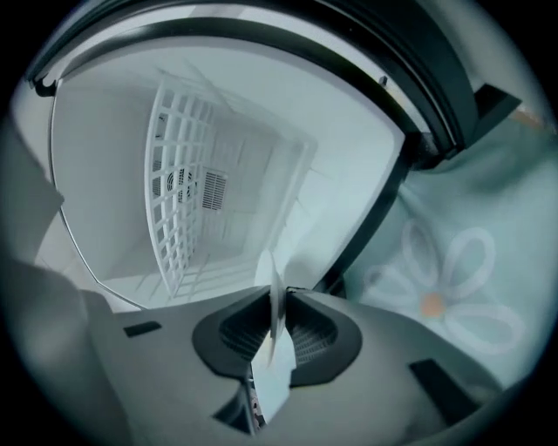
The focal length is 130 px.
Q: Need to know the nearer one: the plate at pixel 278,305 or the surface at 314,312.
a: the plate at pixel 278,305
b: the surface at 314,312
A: b
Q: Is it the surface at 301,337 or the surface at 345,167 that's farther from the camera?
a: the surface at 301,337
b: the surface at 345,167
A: b
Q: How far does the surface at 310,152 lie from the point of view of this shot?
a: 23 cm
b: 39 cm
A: a
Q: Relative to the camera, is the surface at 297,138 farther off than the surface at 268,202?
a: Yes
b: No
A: b
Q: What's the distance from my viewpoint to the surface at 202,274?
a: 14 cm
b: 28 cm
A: b
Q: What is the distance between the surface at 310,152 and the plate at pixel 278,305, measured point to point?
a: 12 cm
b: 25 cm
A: b
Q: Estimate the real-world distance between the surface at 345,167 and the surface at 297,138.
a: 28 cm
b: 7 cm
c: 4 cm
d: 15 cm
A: d
